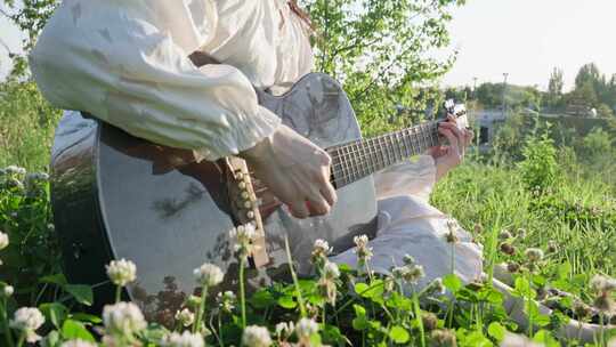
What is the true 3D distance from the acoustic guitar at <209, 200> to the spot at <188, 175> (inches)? Roughly 2.6 inches.
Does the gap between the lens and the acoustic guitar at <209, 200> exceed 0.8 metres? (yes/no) yes
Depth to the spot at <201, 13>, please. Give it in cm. 194.7 centimetres.
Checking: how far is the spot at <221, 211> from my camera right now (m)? The camera is 1.881 metres from the spot at <221, 211>.
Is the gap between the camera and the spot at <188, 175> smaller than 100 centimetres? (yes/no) no
